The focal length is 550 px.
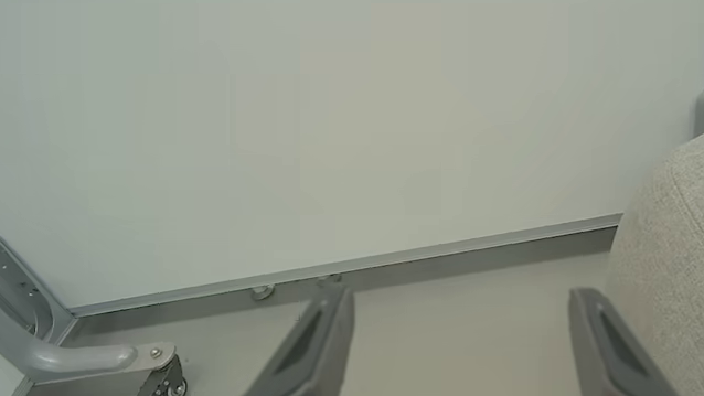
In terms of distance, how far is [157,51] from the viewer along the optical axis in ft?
2.097

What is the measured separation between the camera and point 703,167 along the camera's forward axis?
0.315 metres

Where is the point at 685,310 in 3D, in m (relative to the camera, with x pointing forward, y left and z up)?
(0.268, -0.183, -0.061)

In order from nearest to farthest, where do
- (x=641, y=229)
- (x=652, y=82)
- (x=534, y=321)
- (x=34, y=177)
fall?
(x=641, y=229), (x=652, y=82), (x=534, y=321), (x=34, y=177)

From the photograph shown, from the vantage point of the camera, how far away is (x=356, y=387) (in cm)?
67.3

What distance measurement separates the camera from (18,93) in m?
0.691

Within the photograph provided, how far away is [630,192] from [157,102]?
1.914ft

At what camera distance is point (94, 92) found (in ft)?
2.223

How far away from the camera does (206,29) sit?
0.619m

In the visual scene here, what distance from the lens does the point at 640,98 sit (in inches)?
23.06

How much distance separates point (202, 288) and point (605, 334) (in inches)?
31.66

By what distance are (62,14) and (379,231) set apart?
0.422 metres

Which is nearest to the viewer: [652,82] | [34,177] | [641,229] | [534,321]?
[641,229]

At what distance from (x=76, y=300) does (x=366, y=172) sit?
0.511 metres

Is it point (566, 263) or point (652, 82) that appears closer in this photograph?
point (652, 82)

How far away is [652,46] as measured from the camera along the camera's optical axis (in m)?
0.555

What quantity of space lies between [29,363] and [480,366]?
591 mm

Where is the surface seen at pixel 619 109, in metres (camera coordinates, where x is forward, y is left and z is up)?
(0.596, -0.308, 0.103)

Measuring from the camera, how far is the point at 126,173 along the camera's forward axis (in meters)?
0.735

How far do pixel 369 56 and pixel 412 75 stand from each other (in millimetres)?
51

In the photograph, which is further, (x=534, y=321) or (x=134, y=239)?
(x=134, y=239)

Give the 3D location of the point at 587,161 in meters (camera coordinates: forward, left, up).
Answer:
(0.635, -0.288, 0.046)

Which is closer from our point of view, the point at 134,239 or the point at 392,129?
the point at 392,129
